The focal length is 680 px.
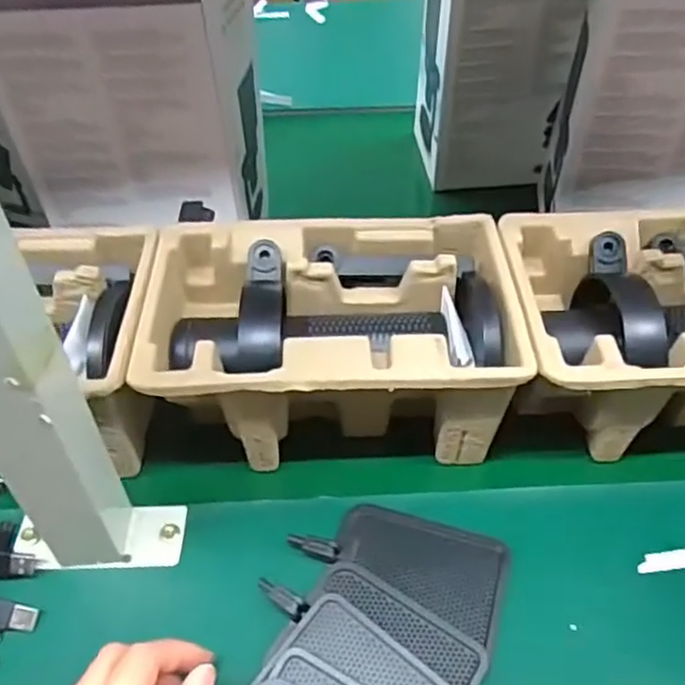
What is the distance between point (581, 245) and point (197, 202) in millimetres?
278

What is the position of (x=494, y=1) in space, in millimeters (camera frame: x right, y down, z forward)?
(123, -276, 548)

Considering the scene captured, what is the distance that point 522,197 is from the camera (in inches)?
26.87

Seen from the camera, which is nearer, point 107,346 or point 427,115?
point 107,346

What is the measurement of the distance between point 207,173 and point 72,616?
0.303 metres

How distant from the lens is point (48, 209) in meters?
0.512

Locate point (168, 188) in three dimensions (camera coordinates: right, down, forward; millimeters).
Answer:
(-129, -114, 500)

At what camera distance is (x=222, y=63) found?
17.86 inches

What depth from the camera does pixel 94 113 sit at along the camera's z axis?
460mm

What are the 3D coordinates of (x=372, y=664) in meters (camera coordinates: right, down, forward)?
(0.015, 0.165, 0.346)

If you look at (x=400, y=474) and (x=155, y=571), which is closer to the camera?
(x=155, y=571)

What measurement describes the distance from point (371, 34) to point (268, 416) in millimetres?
760

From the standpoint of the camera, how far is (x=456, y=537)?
0.409 m

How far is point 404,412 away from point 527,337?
12.4 centimetres

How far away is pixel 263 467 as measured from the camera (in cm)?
44.7

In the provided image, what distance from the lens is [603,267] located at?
1.485ft

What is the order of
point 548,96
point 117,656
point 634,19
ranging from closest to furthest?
1. point 117,656
2. point 634,19
3. point 548,96

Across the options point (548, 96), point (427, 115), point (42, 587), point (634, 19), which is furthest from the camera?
point (427, 115)

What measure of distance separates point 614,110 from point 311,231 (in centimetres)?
24.0

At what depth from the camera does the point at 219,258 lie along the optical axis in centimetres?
45.4

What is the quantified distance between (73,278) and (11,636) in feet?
0.697

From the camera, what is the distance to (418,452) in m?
0.461

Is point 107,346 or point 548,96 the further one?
point 548,96
